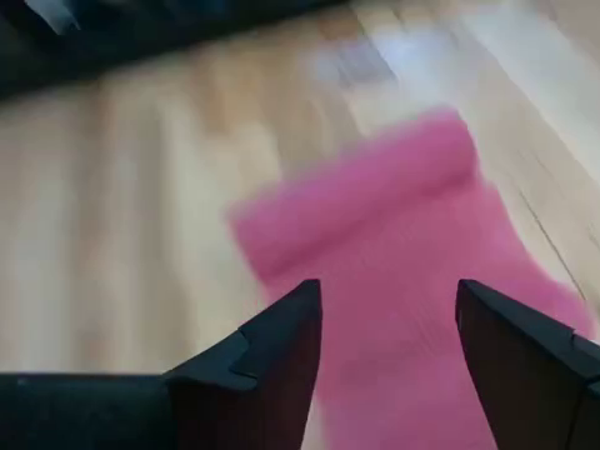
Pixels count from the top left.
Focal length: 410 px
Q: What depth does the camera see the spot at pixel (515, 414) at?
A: 69 mm
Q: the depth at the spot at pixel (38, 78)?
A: 300 mm
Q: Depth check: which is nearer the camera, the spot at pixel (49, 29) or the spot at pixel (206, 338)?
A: the spot at pixel (206, 338)
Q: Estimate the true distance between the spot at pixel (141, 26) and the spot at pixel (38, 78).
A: 80 mm
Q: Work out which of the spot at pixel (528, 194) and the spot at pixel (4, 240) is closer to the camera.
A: the spot at pixel (528, 194)
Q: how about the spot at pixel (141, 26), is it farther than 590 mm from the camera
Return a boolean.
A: false
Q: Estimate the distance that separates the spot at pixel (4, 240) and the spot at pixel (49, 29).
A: 143 mm
